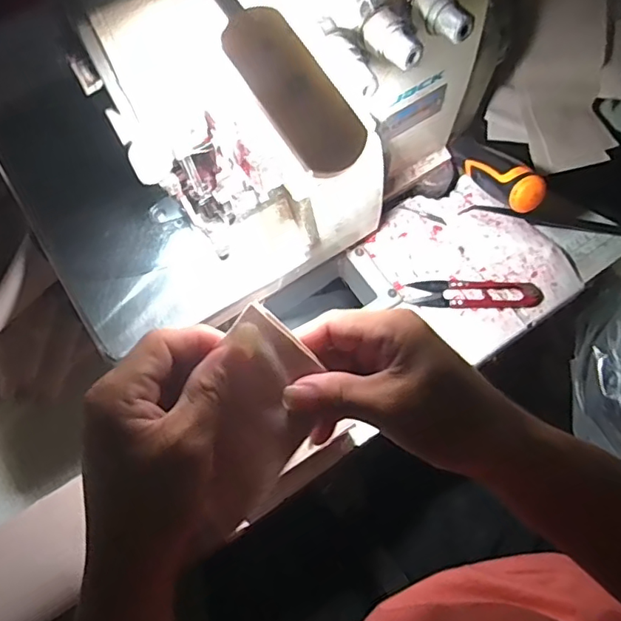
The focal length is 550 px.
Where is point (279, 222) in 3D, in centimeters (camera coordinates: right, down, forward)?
(-2.2, -6.2, 38.3)

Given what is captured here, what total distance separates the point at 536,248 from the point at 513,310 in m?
0.06

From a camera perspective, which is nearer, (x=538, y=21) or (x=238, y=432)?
(x=238, y=432)

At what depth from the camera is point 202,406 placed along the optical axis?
0.753ft

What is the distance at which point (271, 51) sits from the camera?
22.7 centimetres

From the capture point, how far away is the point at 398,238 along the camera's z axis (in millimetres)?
454

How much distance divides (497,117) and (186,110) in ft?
1.04

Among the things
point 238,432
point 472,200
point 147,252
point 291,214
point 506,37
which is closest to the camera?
point 238,432

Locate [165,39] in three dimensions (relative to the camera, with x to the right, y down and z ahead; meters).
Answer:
(-0.066, -0.124, 0.250)

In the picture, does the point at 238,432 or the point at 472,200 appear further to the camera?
the point at 472,200

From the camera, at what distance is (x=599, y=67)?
0.47m

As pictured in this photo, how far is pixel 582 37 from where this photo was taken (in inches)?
18.26

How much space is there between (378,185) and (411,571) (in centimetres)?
34.8

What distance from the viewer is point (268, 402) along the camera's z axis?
255 mm

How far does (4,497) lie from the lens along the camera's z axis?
38.9 centimetres

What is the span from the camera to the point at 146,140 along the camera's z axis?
272mm

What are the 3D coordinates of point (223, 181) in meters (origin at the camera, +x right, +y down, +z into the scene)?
(-0.051, -0.076, 0.323)

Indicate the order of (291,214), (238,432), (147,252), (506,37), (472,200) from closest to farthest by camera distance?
(238,432)
(147,252)
(291,214)
(506,37)
(472,200)

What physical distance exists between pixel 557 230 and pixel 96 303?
37.2 cm

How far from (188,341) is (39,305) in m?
0.20

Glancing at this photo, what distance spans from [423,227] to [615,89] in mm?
213

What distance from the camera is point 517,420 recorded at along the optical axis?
25.1 cm

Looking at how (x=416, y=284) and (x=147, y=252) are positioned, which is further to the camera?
(x=416, y=284)
